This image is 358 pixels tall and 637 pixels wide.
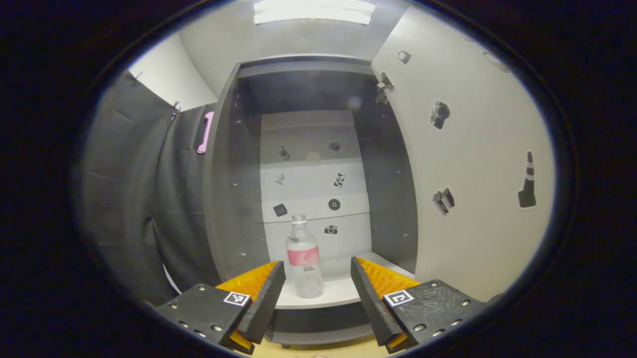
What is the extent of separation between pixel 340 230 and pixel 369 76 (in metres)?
0.555

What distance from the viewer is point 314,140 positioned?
588mm

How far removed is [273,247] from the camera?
47.4cm

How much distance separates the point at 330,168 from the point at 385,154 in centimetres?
21.9

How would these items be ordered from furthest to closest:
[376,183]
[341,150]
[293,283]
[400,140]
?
[341,150], [376,183], [400,140], [293,283]

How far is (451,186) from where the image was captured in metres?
0.174

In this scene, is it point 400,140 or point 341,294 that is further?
point 400,140

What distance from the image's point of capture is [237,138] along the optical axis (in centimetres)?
33.4

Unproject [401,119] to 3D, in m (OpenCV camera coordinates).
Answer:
(0.175, -0.144, 0.275)

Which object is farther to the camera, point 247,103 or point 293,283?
point 247,103

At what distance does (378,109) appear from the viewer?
0.380m

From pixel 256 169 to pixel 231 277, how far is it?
379mm

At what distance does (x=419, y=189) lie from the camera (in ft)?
0.822

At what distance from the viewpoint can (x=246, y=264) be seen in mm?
277

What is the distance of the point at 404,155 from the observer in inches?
12.07

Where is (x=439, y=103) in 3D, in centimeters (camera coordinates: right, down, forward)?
(19.1, -13.7, 16.6)

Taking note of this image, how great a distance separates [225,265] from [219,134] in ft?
0.852

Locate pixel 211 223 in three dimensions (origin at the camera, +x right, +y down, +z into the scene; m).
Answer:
(-0.163, 0.076, 0.197)

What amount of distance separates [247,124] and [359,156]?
411 mm

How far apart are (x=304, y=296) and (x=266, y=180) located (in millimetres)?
423

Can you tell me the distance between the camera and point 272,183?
53.2 centimetres

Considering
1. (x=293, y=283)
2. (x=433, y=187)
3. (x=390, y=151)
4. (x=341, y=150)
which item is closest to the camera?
(x=433, y=187)

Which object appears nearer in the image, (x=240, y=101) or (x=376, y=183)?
(x=240, y=101)
